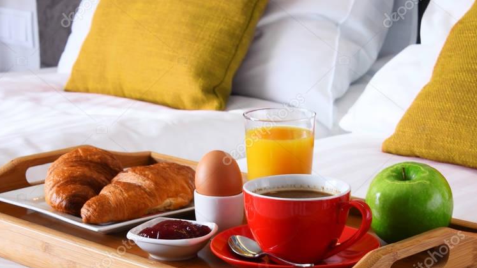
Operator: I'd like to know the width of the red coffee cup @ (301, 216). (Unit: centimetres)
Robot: 7.9 centimetres
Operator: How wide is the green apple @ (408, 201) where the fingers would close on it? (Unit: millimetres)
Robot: 80 millimetres
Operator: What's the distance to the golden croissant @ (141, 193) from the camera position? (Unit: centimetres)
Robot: 116.0 centimetres
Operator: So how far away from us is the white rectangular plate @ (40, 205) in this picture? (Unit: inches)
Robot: 47.6 inches
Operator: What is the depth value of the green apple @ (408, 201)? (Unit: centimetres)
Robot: 107.7 centimetres
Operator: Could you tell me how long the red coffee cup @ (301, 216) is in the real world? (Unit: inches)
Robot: 4.4 inches
